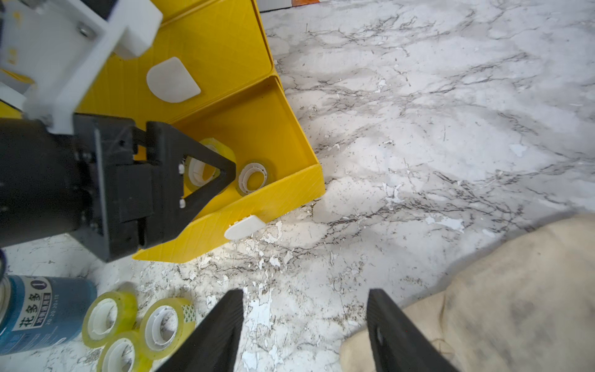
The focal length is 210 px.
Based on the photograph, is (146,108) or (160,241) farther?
(146,108)

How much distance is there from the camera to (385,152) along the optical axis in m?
0.25

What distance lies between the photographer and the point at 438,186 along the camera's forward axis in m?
0.22

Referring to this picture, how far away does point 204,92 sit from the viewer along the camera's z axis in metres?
0.21

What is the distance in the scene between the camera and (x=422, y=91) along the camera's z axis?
0.884ft

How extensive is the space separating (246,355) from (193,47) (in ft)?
0.85

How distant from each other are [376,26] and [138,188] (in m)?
0.39

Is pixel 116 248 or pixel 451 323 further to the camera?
pixel 451 323

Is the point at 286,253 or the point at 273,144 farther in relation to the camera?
the point at 273,144

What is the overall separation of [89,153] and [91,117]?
0.051 ft

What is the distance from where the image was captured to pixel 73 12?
9.7 cm

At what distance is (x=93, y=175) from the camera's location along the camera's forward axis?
0.311 ft

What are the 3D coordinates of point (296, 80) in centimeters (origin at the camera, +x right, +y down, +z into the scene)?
(-0.3, -15.1, 32.3)

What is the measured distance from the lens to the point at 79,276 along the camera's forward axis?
0.860 feet

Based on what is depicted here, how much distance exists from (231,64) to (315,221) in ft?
0.56

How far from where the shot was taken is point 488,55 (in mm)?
272

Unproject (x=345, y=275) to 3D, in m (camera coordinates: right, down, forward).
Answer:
(0.046, 0.083, 0.203)

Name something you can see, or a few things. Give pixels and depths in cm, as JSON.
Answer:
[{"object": "rounded white tab handle", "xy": [245, 227], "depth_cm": 20.5}, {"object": "crumpled beige cloth", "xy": [515, 290], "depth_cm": 16.6}]
